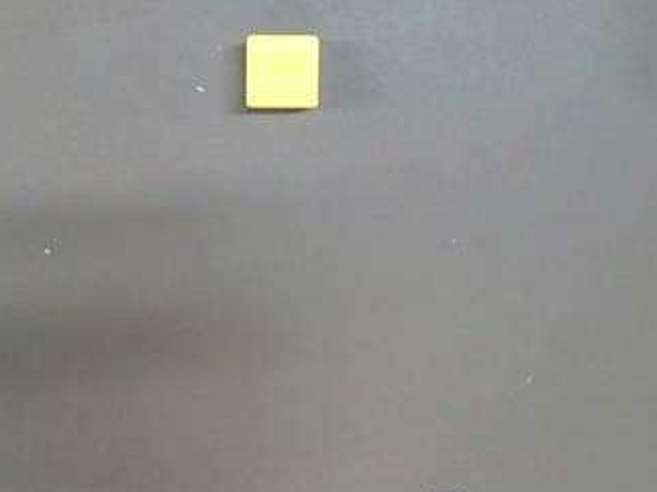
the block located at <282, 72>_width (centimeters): 5.1
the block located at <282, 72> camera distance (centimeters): 54.0
